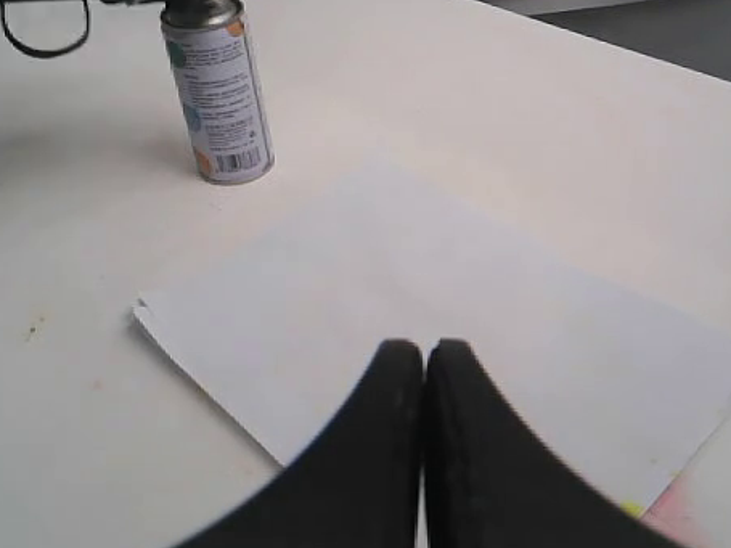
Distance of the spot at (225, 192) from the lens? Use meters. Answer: Around 0.608 meters.
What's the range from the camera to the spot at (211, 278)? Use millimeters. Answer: Roughly 530 millimeters from the viewpoint.
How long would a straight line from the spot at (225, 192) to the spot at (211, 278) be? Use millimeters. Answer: approx 102 millimeters
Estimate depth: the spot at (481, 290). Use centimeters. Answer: 50.3 centimeters.
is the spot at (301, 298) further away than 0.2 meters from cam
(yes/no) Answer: Yes.
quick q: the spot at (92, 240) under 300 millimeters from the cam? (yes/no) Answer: No.
